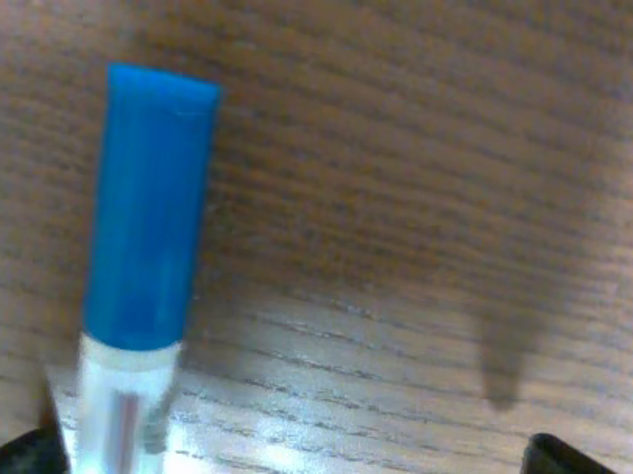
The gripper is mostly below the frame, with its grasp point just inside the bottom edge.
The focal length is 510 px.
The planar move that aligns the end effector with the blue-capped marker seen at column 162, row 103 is 1cm left and 6cm up.
